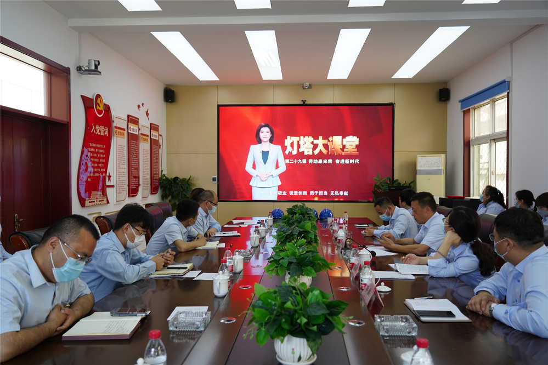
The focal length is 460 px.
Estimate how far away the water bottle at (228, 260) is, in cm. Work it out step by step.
Edges: (229, 249), (229, 271)
True size: about 13.7 cm
Size in the image = 271 - 249 = 22 px
Depth = focal length * true size / size in the image = 460 * 13.7 / 22 = 286.5 cm
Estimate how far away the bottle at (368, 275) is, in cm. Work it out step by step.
Edges: (364, 261), (364, 289)
True size: about 14.5 cm
Size in the image = 289 - 261 = 28 px
Depth = focal length * true size / size in the image = 460 * 14.5 / 28 = 238.2 cm
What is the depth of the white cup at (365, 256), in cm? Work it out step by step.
Edges: (365, 248), (365, 265)
True size: about 11.3 cm
Size in the image = 265 - 248 = 17 px
Depth = focal length * true size / size in the image = 460 * 11.3 / 17 = 305.8 cm
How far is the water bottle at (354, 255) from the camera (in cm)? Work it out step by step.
Edges: (352, 245), (352, 269)
True size: about 14.9 cm
Size in the image = 269 - 245 = 24 px
Depth = focal length * true size / size in the image = 460 * 14.9 / 24 = 285.6 cm
